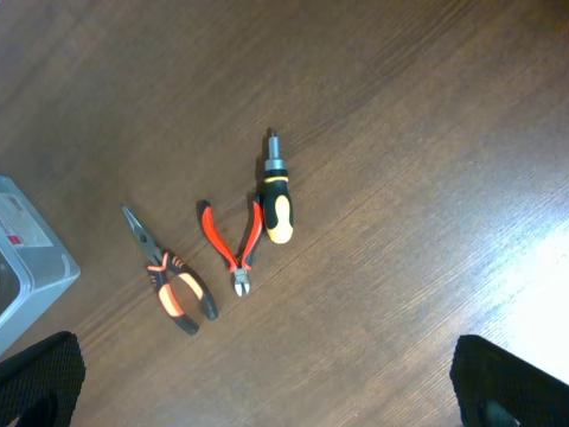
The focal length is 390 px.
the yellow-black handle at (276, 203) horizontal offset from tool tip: right: 8 mm
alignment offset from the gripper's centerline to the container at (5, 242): left: 255 mm / down: 109 mm
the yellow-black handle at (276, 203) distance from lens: 391 mm
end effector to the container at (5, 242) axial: 250 mm
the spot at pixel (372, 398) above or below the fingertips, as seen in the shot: below
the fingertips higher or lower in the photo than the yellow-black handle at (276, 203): lower
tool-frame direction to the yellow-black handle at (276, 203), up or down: down
